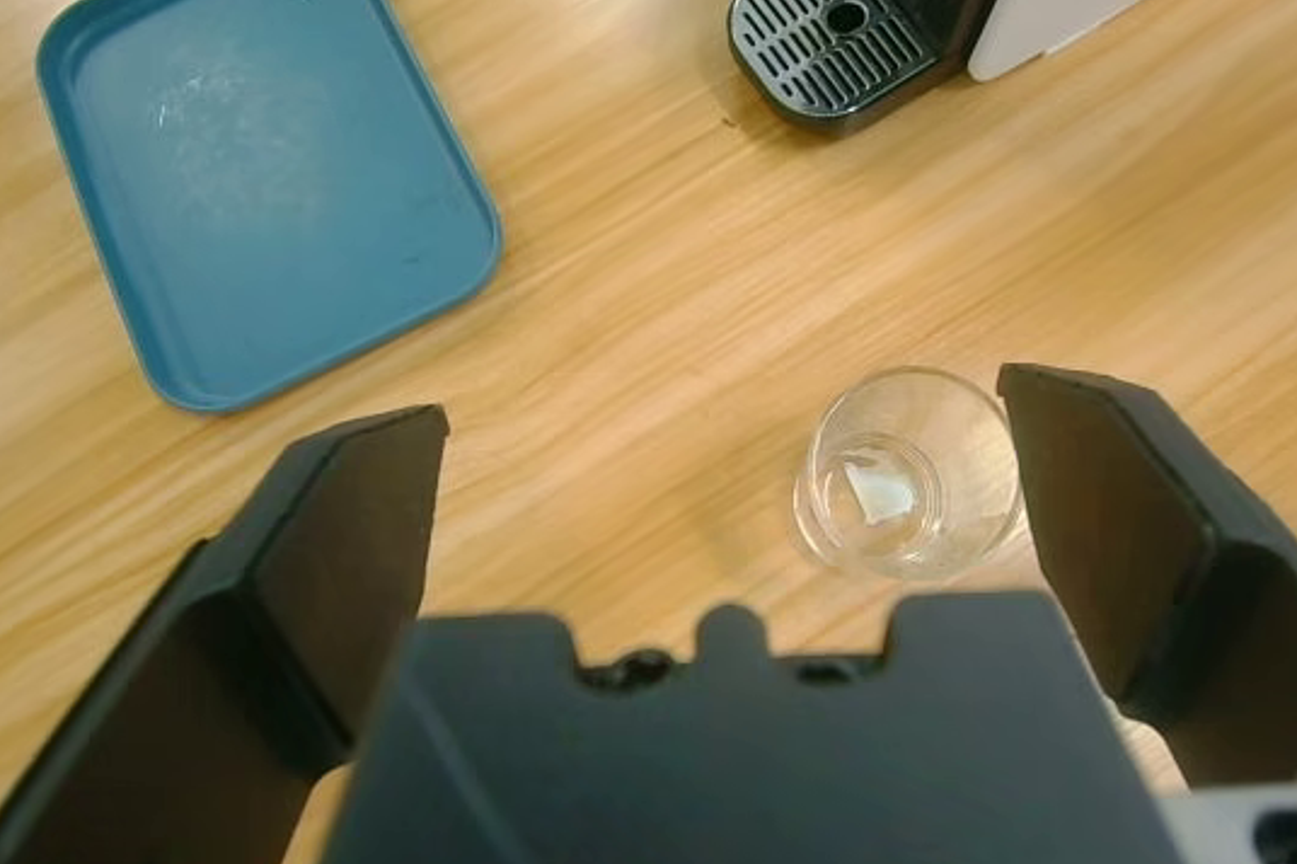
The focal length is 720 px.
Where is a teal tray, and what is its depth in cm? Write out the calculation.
Position in the image: (262, 144)
Edge pixels: (93, 237), (426, 77)
Size in pixels = √((426 − 93)² + (237 − 77)²) = 369 px
Physical size ≈ 17.3 cm
Depth = focal length × physical size / size in pixels = 720 × 17.3 / 369 = 33.8 cm
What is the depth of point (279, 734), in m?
0.079
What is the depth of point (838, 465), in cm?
32.3
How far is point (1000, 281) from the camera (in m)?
0.338
